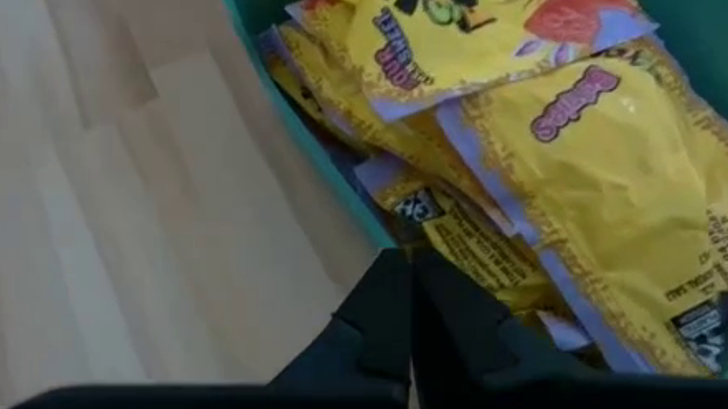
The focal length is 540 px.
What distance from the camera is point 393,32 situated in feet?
0.412

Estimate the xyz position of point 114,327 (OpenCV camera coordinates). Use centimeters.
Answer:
(-7.0, 3.5, 15.0)

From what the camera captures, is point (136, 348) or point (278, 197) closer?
point (136, 348)

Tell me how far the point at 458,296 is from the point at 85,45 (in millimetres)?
175

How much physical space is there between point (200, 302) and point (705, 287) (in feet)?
0.414

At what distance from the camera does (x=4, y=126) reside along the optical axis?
0.577ft

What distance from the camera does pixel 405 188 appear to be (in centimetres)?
14.0

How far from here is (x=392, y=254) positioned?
0.102 m

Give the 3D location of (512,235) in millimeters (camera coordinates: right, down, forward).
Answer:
(32, 7, 120)

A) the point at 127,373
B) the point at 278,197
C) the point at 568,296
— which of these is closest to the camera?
the point at 568,296

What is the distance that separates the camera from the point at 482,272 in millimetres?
128

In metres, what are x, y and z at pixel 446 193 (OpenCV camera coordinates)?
(0.021, -0.003, 0.136)

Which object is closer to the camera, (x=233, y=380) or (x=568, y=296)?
(x=568, y=296)

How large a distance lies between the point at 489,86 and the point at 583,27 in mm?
28

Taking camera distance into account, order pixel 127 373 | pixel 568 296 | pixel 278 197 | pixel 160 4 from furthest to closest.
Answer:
pixel 160 4 → pixel 278 197 → pixel 127 373 → pixel 568 296

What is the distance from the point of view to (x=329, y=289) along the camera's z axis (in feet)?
0.516

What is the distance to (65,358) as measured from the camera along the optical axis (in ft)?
0.480

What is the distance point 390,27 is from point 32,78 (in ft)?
0.451

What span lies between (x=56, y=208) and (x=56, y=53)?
0.064 m

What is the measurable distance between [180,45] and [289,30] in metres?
0.065

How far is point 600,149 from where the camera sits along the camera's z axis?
116mm

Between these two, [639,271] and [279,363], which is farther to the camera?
[279,363]

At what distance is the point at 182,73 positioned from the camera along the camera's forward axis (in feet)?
0.614
